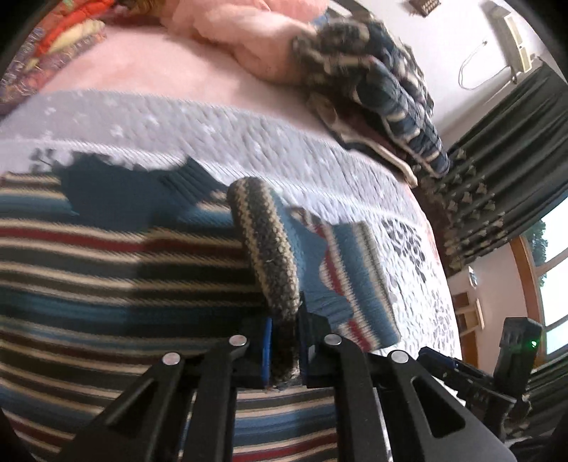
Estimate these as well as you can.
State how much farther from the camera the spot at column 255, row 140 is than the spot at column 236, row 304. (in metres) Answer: 0.125 metres
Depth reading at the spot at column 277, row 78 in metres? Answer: 0.447 metres
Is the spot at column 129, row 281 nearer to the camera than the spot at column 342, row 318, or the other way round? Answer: The spot at column 129, row 281
